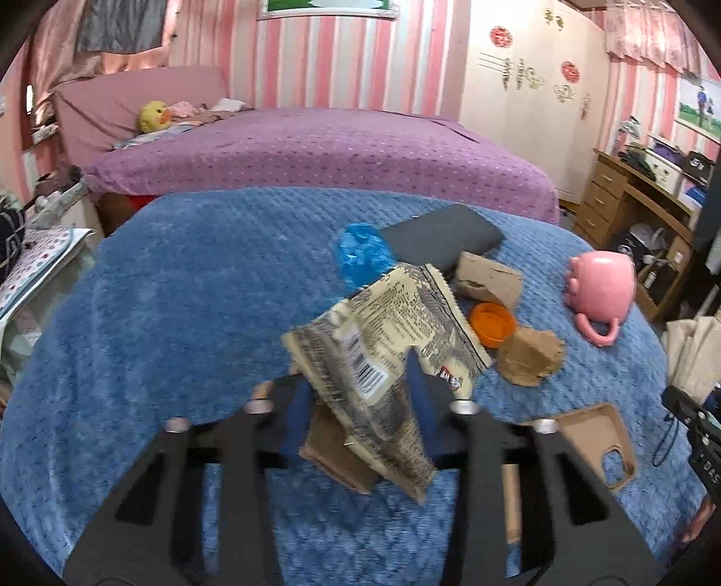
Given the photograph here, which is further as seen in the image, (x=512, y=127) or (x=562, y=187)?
(x=562, y=187)

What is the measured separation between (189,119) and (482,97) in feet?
7.20

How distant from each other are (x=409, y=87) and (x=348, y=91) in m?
0.60

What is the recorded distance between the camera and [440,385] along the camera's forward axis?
90 mm

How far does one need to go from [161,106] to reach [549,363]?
2049 mm

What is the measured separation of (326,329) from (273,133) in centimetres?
104.8

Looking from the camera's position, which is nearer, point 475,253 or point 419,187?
point 475,253

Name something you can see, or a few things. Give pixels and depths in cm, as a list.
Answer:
- crumpled paper (530, 355): 15.2 cm
- snack wrapper (383, 355): 13.5 cm

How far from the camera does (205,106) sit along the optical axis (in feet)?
5.85

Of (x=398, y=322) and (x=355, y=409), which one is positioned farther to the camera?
(x=398, y=322)

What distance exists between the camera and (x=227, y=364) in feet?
0.54

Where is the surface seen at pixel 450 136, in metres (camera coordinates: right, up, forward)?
(0.423, 0.707, 1.130)

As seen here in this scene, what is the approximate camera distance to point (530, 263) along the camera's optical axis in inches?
11.18

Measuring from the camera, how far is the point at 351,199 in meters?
0.33

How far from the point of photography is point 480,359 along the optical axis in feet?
0.59

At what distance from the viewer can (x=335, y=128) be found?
101.6 centimetres

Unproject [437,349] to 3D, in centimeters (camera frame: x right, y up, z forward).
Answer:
(4.4, -3.6, 15.4)

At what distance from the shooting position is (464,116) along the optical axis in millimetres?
1807
